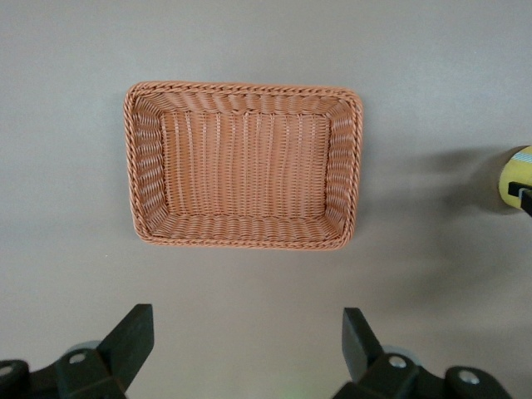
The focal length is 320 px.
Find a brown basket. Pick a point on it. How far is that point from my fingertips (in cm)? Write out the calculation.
Where the fingertips would meet: pixel (248, 324), depth ~ 16.4 cm
Brown basket: pixel (237, 164), depth ~ 53.4 cm
Forward = object depth - fingertip depth = 53.4 - 16.4 = 37.0 cm
Right of the fingertips ~ -4.1 cm
Down from the fingertips ~ -12.7 cm
Distance = sqrt(forward**2 + right**2 + down**2) = sqrt(37.0**2 + (-4.1)**2 + (-12.7)**2) = 39.3 cm
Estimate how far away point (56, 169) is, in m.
0.54
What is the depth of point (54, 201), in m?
0.55
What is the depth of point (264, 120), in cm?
51.7
